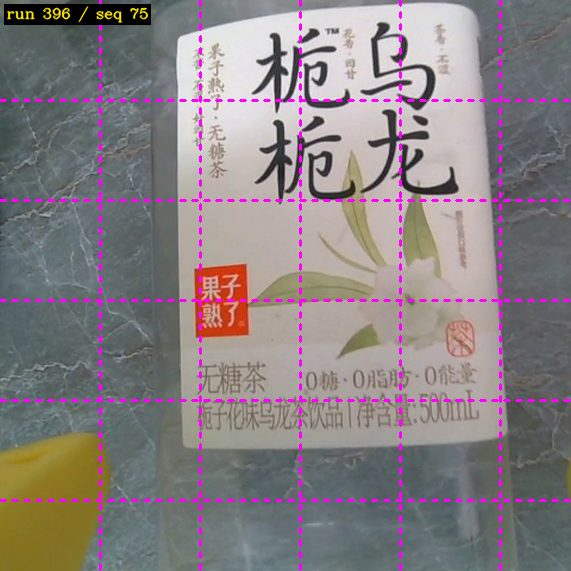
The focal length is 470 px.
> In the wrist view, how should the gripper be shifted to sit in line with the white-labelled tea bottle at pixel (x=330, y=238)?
0.1 in left and 1.7 in up
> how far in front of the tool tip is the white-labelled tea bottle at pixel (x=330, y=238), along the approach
approximately 0.3 in
